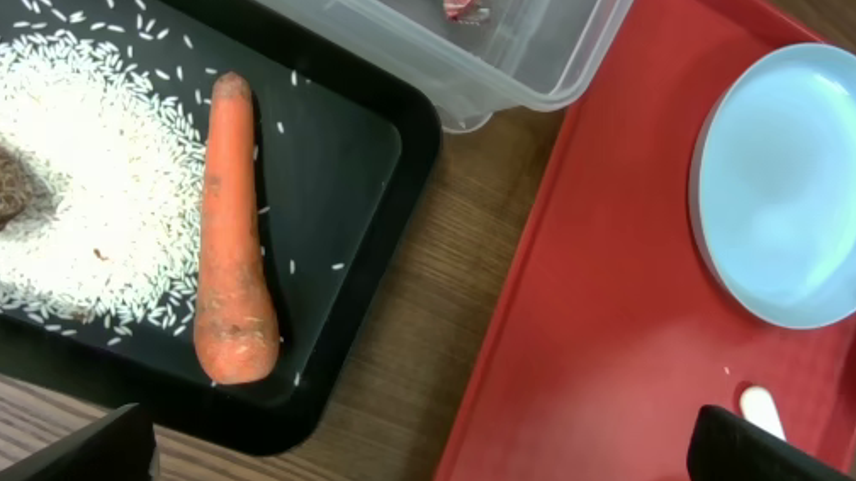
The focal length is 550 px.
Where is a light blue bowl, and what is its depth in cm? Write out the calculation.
Pixel: (802, 169)
Edge pixels: (802, 45), (802, 327)
Apparent size = 327 - 45 = 282 px
True size ≈ 18.6 cm
Distance = focal length × true size / apparent size = 550 × 18.6 / 282 = 36.3 cm
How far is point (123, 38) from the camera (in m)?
0.260
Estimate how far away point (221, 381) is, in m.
0.252
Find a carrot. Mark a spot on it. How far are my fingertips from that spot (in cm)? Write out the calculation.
Where the fingertips would meet: pixel (422, 434), depth ≈ 9.5 cm
Carrot: pixel (235, 339), depth ≈ 24.5 cm
Forward = object depth - fingertip depth = 24.5 - 9.5 = 15.0 cm
Right of the fingertips ≈ -8.5 cm
Down from the fingertips ≈ 1.1 cm
Straight-line distance = √(forward² + right² + down²) = √(15.0² + (-8.5)² + 1.1²) = 17.3 cm
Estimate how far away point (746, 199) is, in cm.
36.4
